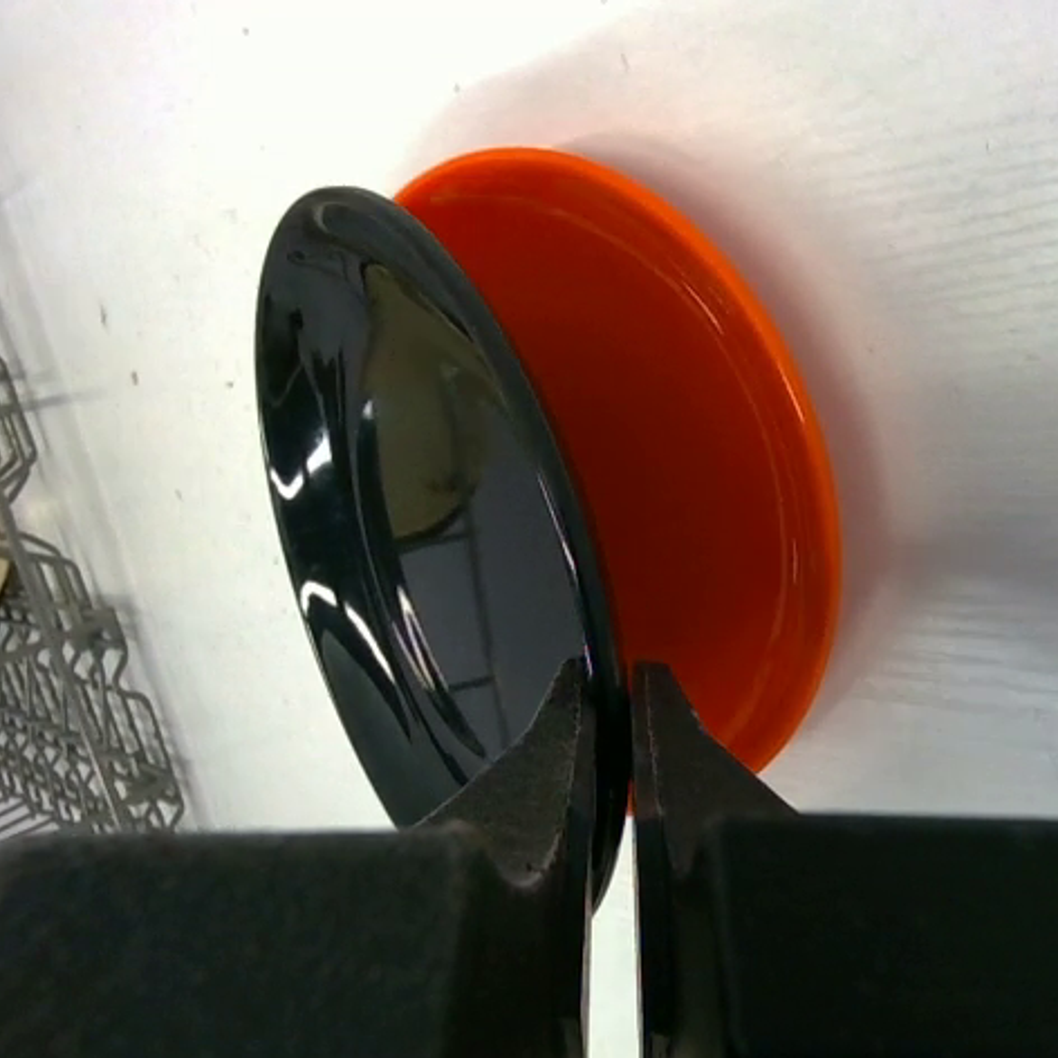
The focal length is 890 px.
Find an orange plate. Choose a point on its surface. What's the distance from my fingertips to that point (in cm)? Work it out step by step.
Where the fingertips would meet: pixel (608, 682), depth ≈ 14.9 cm
Orange plate: pixel (662, 370), depth ≈ 17.4 cm
Ahead = object depth − fingertip depth = 17.4 − 14.9 = 2.5 cm
Right of the fingertips ≈ 1.0 cm
Down from the fingertips ≈ -5.7 cm
Straight-line distance = √(ahead² + right² + down²) = √(2.5² + 1.0² + (-5.7)²) = 6.3 cm
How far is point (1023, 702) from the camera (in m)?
0.156
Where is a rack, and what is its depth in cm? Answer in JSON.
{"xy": [63, 745], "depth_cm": 52.9}
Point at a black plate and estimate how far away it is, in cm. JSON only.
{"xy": [433, 525], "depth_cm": 20.8}
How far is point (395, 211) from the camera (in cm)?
15.3
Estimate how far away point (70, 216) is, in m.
0.324
